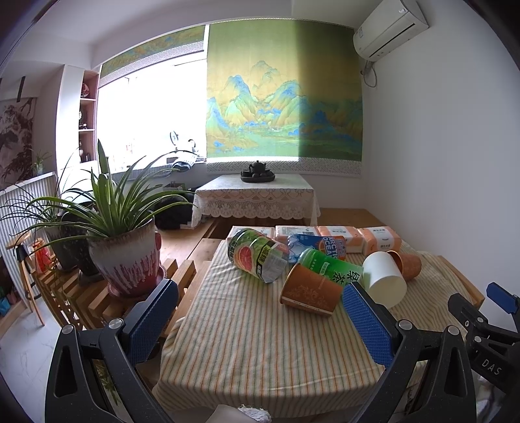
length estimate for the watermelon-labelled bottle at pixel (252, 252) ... 12.1 centimeters
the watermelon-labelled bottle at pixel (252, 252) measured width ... 7.6 centimeters
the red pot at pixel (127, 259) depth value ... 28.5 centimeters
